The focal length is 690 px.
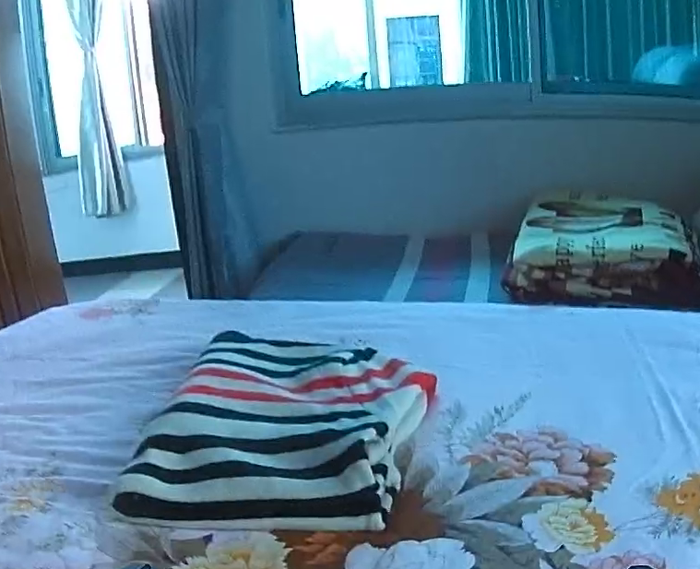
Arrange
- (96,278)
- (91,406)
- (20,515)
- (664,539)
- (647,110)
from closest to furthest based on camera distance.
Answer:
(664,539) < (20,515) < (91,406) < (647,110) < (96,278)

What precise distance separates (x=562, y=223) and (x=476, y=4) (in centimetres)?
89.4

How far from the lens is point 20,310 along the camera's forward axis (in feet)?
7.978

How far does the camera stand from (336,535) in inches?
15.93

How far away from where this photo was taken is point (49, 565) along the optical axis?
0.433 m

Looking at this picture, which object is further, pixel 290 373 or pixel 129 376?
pixel 129 376

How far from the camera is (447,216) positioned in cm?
219.0

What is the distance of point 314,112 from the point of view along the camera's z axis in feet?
7.318

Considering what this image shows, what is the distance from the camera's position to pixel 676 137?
1990 mm

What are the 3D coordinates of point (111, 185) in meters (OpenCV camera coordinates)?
(-1.365, -0.600, 3.778)

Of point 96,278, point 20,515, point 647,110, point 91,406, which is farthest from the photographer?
point 96,278

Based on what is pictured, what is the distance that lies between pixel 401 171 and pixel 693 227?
3.073 feet

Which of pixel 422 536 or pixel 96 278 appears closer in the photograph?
pixel 422 536

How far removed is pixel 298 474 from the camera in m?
0.425

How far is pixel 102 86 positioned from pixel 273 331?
344.4 cm

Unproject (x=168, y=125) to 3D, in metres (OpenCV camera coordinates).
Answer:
(-0.590, -0.530, 2.161)

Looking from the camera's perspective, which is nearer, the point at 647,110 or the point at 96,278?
the point at 647,110

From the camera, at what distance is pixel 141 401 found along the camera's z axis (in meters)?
0.663

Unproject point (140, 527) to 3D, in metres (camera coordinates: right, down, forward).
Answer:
(-0.146, 0.161, 0.435)

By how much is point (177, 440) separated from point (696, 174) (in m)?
2.009

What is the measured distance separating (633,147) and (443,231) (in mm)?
675

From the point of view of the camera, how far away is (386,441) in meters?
0.459

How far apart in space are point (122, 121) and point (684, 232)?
320.5 cm
